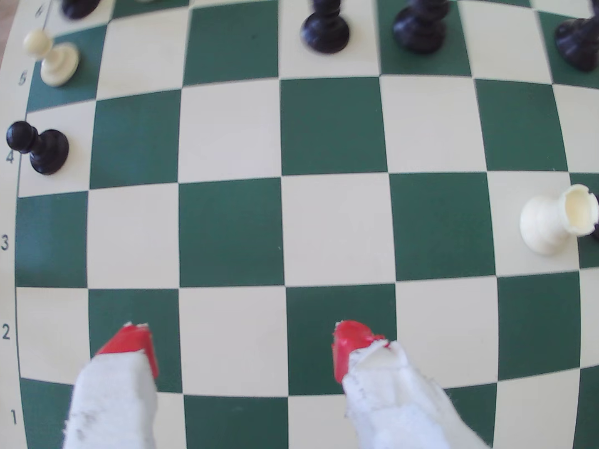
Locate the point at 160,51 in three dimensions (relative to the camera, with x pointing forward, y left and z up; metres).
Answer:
(0.193, 0.056, 0.071)

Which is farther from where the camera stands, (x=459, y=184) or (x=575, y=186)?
(x=459, y=184)

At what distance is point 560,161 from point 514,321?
0.07 meters

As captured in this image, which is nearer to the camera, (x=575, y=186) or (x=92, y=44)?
(x=575, y=186)

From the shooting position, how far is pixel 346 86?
0.19 m

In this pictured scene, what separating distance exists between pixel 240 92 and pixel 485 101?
95 millimetres

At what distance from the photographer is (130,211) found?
18.2 centimetres

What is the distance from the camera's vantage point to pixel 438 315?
17.0 cm

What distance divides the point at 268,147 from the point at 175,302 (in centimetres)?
6.5

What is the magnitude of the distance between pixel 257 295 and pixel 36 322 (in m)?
0.09

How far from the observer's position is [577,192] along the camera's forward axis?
0.471 feet

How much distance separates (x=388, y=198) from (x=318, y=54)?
0.204 ft

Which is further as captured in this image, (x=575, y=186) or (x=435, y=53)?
(x=435, y=53)

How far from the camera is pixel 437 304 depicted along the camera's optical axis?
6.72 inches

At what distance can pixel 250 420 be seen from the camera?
0.17 m

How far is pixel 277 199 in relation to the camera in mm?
180

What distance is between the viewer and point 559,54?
0.18m

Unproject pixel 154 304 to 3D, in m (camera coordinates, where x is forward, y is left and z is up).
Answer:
(0.175, 0.051, -0.028)

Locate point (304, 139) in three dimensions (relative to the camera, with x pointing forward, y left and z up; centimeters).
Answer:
(18.3, -0.2, 3.1)

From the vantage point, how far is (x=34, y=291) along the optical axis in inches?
7.02

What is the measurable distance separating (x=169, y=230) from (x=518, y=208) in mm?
128
